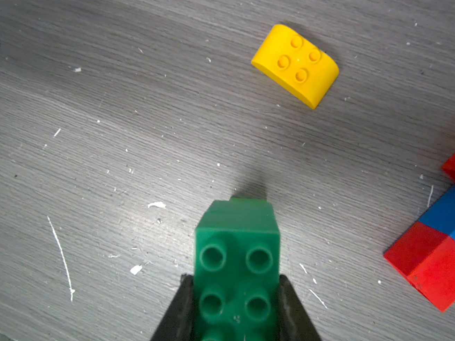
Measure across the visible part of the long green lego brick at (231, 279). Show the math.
Actual span ≈ 3.0 cm
Opposite edges: (194, 278), (278, 281)
Apparent span = sqrt((278 - 194)^2 + (281 - 278)^2) = 84 px
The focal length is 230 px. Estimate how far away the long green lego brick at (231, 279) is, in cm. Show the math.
Distance from the camera = focal length * actual span / apparent span = 230 * 3.0 / 84 = 8.2 cm
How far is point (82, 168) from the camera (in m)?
0.21
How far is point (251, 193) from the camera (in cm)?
19.6
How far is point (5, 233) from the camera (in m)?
0.22
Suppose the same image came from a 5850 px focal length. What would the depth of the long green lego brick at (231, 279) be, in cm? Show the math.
Distance from the camera = focal length * actual span / apparent span = 5850 * 3.0 / 84 = 208.9 cm
